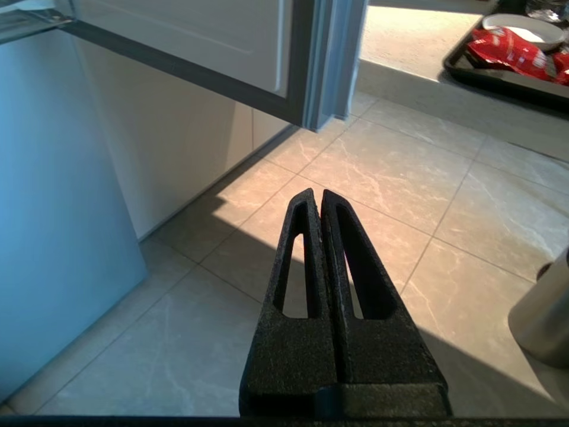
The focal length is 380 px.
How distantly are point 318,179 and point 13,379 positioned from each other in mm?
1213

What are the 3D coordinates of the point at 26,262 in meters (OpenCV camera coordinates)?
(-0.566, 0.107, 0.838)

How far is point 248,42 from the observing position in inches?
15.62

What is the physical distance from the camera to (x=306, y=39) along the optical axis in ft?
1.174

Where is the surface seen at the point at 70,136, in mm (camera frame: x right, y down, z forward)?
(-446, -160, 798)

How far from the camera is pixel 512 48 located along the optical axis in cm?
39.5

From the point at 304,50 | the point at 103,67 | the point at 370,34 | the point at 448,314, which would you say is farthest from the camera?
the point at 448,314

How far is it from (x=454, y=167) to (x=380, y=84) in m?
1.453

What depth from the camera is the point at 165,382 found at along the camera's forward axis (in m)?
1.035

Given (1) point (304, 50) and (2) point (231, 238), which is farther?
(2) point (231, 238)

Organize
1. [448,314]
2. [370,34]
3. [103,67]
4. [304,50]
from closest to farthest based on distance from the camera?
1. [304,50]
2. [370,34]
3. [103,67]
4. [448,314]

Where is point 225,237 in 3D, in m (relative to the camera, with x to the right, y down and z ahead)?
(-0.216, 0.086, 1.403)

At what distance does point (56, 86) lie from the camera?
0.728m

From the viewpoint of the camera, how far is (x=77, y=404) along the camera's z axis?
0.987m

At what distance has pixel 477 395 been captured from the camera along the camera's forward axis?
105.4 centimetres

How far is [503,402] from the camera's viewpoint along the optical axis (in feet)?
3.423

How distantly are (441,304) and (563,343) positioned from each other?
335 millimetres

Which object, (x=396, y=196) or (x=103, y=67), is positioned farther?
(x=396, y=196)

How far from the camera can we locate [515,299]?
50.01 inches

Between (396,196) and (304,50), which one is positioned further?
(396,196)

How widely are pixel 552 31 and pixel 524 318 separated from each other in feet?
2.967

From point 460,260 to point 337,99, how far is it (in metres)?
1.149

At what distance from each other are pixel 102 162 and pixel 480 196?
1458 mm
